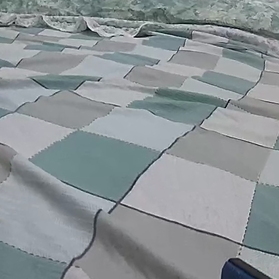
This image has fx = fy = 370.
How far is the point at (129, 19) from me, looking through this camera (millimetres)? Use a full sentence.
The camera sees the point at (129, 19) at a depth of 1071 mm.
Depth estimate for the point at (105, 138), please. Use millimetres. Use a full sentence.
From the lens, the point at (105, 138) is about 400 mm away.
Which is the more faraway one, the point at (112, 161) or the point at (206, 57)? Use a full sentence.
For the point at (112, 161) versus the point at (206, 57), the deeper object is the point at (206, 57).
Give an estimate of the distance between the point at (129, 19) and the point at (112, 161). Use millimetres. Use a full sentence.
The point at (129, 19) and the point at (112, 161) are 812 mm apart.
When you look at this picture and think about how far things are from the camera, which would you say is nearer, the point at (136, 14) or the point at (137, 205)? Use a full sentence.
Of the point at (136, 14) and the point at (137, 205), the one in front from the camera's view is the point at (137, 205).
